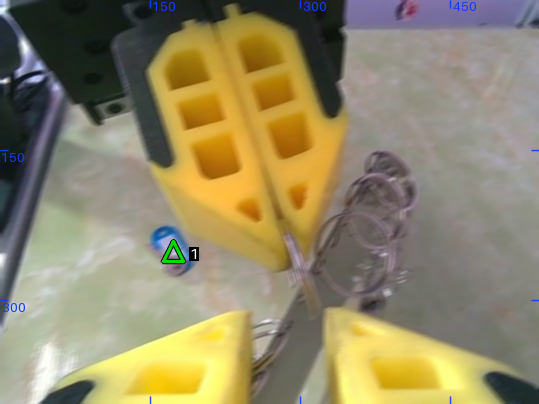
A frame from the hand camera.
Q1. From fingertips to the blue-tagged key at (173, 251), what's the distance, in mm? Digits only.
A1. 284

